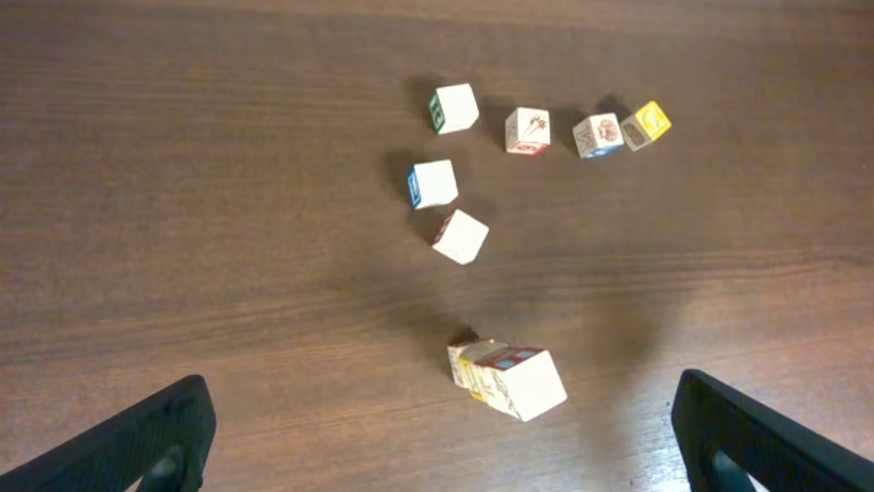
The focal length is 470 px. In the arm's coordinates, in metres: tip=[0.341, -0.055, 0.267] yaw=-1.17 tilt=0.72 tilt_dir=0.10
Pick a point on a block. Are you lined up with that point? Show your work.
Block: pixel (453, 106)
Going straight down, the gripper lands at: (352, 355)
Offset right in the picture ≈ 0.069 m
Offset up in the picture ≈ 0.200 m
Picture right, in the arm's axes = (cos(yaw), sin(yaw)) = (cos(-1.17), sin(-1.17)) = (0.390, -0.921)
Picture up, in the arm's axes = (-sin(yaw), cos(yaw)) = (0.921, 0.390)
Move = offset right × picture right + offset up × picture up = 0.069 × (0.390, -0.921) + 0.200 × (0.921, 0.390) = (0.211, 0.014) m
Goal = tip + move = (0.341, -0.055) + (0.211, 0.014) = (0.552, -0.041) m
Distance to move = √(0.211² + 0.014²) = 0.211 m
Lined up (within 0.02 m)? 0.211 ≥ 0.02, so no
